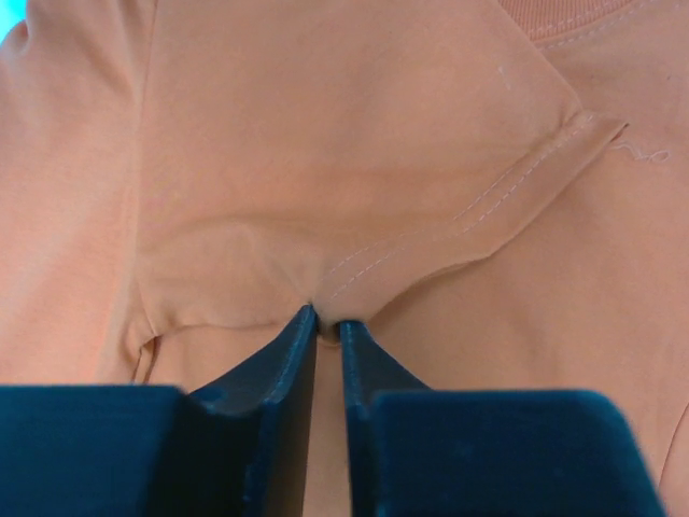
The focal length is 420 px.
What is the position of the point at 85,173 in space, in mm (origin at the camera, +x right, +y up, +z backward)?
(-107, 37, -171)

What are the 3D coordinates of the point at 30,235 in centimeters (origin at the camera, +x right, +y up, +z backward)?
(-13.1, 1.2, -17.3)

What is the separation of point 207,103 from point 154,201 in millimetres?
44

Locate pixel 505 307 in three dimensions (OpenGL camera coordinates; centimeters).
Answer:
(5.8, -1.6, -15.3)

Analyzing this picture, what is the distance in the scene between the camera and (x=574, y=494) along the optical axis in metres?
0.03

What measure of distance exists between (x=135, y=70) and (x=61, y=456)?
17.9cm

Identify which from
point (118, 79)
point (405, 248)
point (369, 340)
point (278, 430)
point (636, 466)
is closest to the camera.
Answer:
point (636, 466)

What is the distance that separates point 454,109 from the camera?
0.16 m

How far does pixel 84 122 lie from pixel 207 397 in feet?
0.50

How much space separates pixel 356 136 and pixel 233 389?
11.1 centimetres

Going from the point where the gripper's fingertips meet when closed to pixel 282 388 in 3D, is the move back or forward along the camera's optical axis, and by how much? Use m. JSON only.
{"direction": "back", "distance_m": 0.070}

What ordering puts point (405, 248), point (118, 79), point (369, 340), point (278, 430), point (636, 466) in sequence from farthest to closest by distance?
point (118, 79) > point (405, 248) > point (369, 340) > point (278, 430) > point (636, 466)

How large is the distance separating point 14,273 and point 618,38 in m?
0.25

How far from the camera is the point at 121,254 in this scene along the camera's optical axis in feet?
0.55

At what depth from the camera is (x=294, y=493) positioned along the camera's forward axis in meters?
0.09

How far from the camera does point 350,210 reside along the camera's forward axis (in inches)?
6.27

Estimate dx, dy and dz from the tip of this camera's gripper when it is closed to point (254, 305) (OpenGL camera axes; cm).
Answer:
(-2.7, 0.4, -0.5)

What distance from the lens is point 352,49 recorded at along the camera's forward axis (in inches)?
6.30

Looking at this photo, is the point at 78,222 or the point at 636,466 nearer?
the point at 636,466

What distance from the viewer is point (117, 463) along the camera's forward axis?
30 millimetres

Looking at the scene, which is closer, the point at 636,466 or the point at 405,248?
the point at 636,466

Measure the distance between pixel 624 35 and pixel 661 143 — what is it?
41 mm

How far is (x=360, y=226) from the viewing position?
15.6cm

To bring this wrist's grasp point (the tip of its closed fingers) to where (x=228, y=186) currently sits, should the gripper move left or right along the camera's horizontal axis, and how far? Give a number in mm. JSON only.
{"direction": "left", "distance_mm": 40}

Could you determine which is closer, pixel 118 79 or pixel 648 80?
pixel 648 80

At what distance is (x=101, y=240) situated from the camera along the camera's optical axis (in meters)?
0.17

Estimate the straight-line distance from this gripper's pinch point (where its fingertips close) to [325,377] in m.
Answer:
0.03
